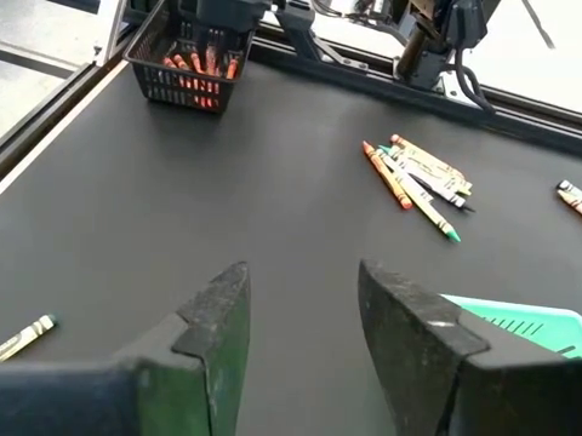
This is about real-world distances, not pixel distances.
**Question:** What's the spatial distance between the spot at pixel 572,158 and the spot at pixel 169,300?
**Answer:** That's roughly 0.51 m.

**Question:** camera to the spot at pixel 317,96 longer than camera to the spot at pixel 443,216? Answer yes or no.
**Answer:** Yes.

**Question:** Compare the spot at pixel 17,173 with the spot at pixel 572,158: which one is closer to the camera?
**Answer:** The spot at pixel 17,173 is nearer the lens.

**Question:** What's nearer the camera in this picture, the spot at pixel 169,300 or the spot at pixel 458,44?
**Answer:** Should be the spot at pixel 169,300.

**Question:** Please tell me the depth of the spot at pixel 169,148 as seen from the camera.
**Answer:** Close to 0.37 m.

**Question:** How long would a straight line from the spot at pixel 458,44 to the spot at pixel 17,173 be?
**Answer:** ~0.46 m

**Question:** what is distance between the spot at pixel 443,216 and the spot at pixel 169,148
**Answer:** It comes to 0.27 m.

